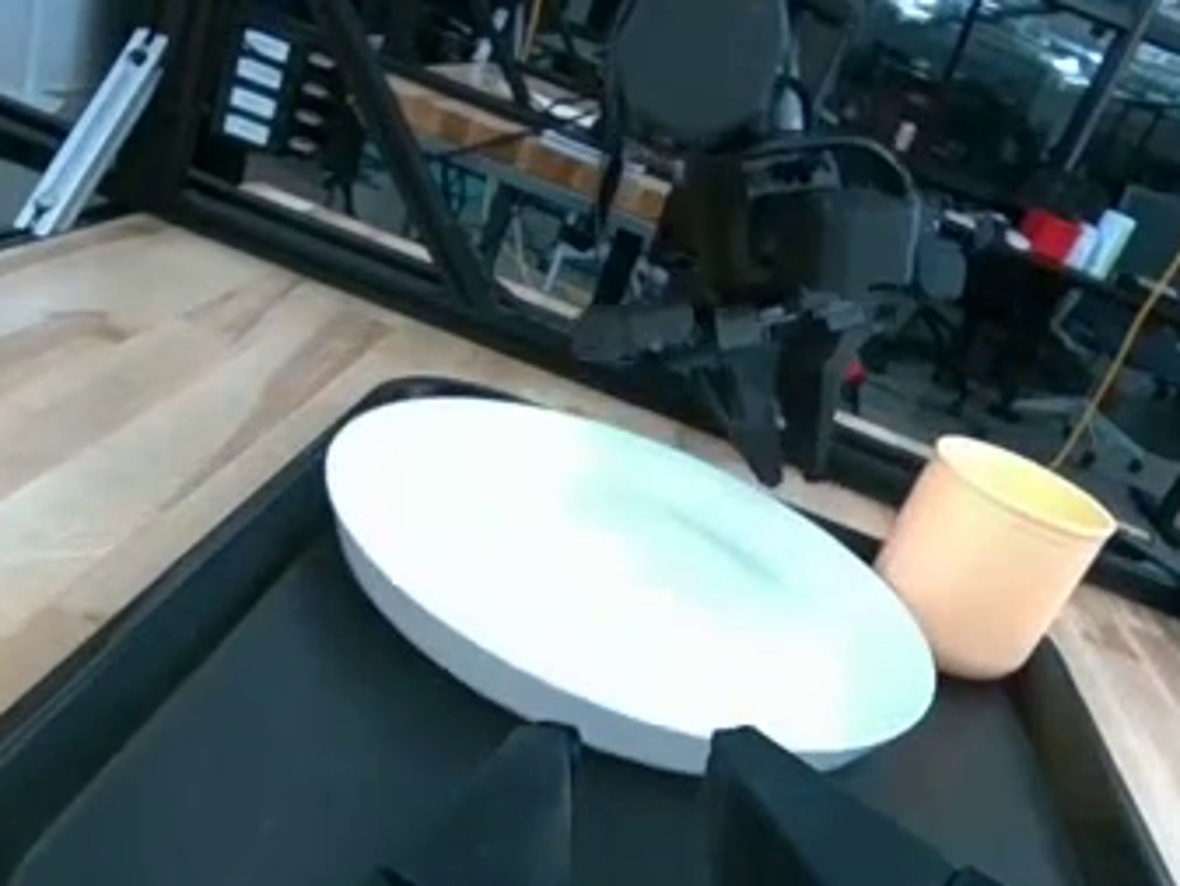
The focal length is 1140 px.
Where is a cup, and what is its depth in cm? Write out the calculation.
Location: (999, 534)
Opposite edges: (904, 507), (1058, 610)
Size in the image = √((1058 − 904)² + (610 − 507)²) = 185 px
Physical size ≈ 8.2 cm
Depth = focal length × physical size / size in the image = 1140 × 8.2 / 185 = 50.5 cm
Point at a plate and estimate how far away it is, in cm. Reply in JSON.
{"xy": [586, 569], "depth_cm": 47.8}
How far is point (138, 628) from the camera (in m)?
0.33
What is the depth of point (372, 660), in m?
0.38
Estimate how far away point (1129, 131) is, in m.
3.01
